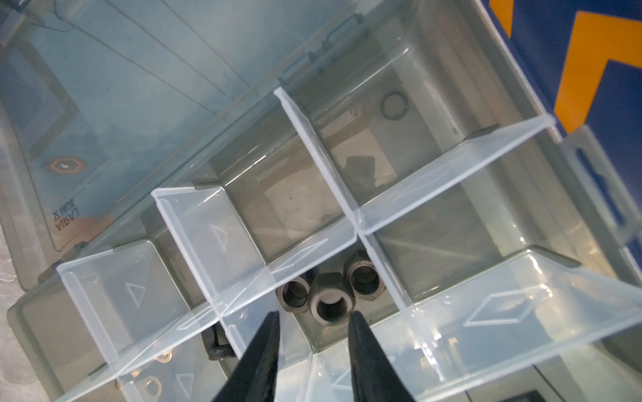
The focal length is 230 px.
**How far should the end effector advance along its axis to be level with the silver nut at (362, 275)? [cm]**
Around 4.0cm.

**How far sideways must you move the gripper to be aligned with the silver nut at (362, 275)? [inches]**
1.2in right.

